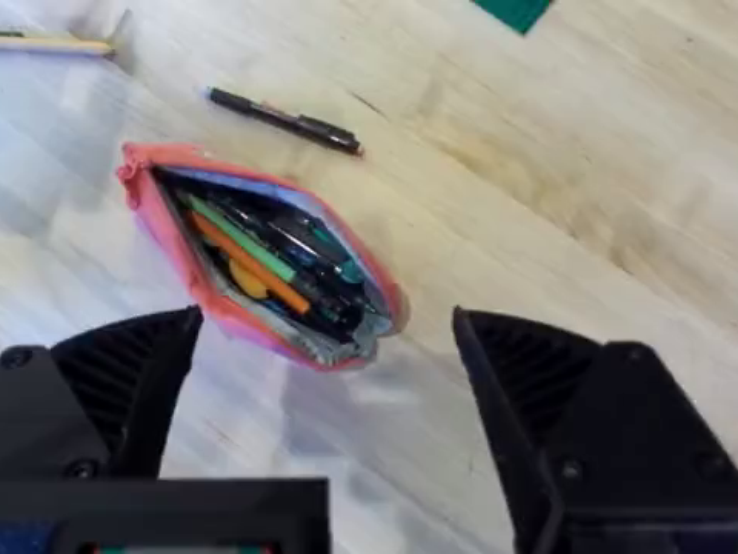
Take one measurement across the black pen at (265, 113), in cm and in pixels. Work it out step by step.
Real size ≈ 13.2 cm
Edge pixels: (206, 94), (361, 145)
Size in the image = √((361 − 206)² + (145 − 94)²) = 163 px
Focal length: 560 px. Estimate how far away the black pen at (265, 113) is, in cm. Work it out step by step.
Distance = focal length × real size / size in the image = 560 × 13.2 / 163 = 45.3 cm
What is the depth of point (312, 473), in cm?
41.7
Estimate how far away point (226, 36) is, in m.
0.464
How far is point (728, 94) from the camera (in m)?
0.419
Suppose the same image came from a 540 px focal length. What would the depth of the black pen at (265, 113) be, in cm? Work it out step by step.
Distance = focal length × real size / size in the image = 540 × 13.2 / 163 = 43.7 cm
